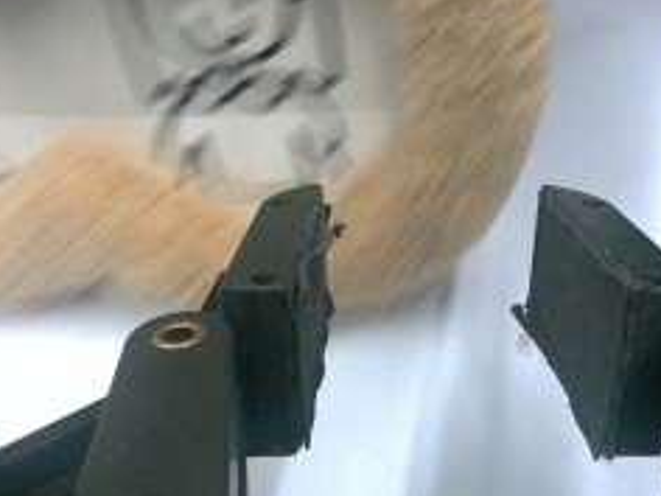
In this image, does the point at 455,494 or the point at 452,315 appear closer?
the point at 455,494

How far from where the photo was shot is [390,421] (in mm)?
147

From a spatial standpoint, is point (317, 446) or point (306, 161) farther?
point (306, 161)

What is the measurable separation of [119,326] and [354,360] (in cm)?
6.8

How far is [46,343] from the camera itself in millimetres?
178

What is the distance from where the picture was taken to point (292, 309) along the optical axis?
0.272 feet

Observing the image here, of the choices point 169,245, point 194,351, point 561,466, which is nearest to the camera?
point 194,351

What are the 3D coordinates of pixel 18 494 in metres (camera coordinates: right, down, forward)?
(-0.034, 0.027, 0.068)

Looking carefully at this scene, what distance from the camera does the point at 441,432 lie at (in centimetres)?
14.3

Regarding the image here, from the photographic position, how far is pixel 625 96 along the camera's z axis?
20.0 cm

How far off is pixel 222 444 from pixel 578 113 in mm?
179

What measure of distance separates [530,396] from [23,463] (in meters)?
0.112

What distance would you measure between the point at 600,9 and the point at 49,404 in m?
0.233

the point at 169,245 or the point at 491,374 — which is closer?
the point at 491,374

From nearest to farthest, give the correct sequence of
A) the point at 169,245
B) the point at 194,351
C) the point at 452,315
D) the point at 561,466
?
the point at 194,351 < the point at 561,466 < the point at 452,315 < the point at 169,245

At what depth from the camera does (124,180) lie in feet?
0.632

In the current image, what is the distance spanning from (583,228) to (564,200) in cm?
1.0

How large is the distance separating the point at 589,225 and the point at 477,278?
3.03 inches

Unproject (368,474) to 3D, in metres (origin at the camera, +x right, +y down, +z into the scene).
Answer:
(0.009, 0.053, 0.140)

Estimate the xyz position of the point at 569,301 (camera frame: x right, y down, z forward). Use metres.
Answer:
(0.038, 0.008, 0.092)

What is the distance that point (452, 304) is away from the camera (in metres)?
0.163

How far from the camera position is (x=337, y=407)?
0.151 meters

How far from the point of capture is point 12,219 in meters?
0.195
